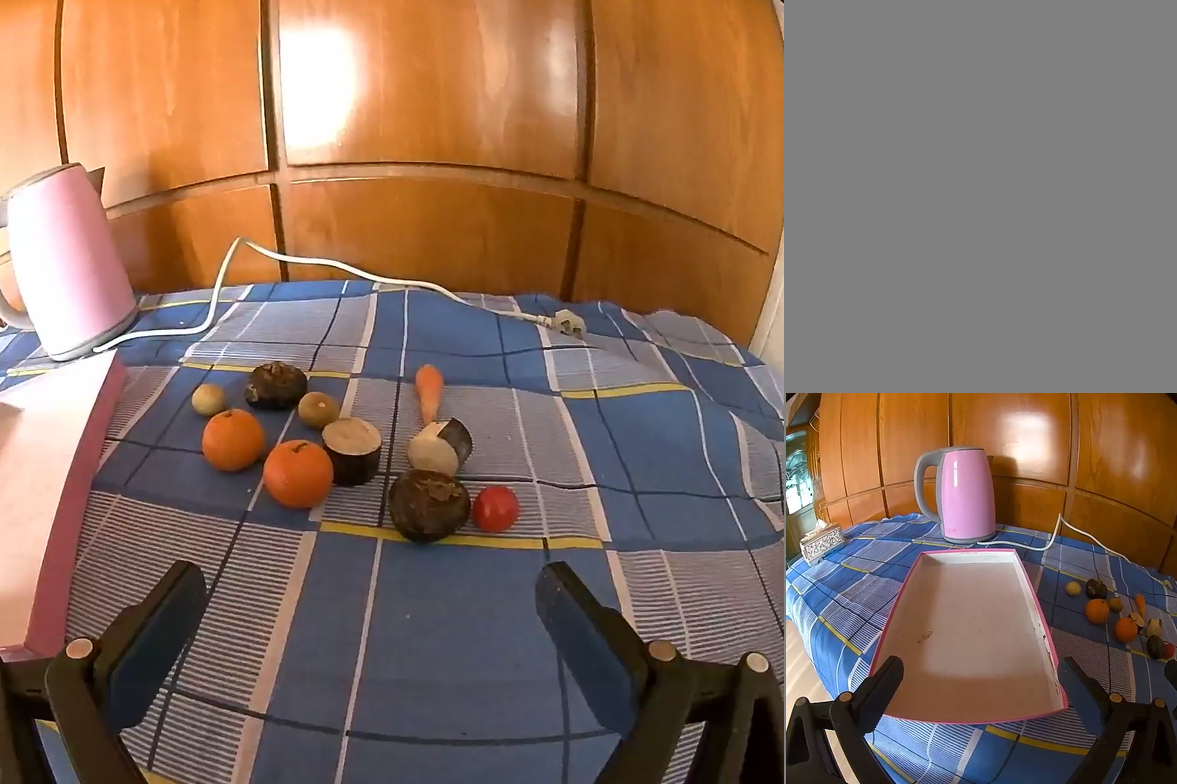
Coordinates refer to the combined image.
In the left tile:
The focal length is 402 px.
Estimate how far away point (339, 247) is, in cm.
48.1
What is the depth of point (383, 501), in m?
0.23
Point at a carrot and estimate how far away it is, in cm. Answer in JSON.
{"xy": [430, 392], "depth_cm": 29.9}
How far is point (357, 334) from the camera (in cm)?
39.0
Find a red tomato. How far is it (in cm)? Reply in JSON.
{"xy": [496, 508], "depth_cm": 20.4}
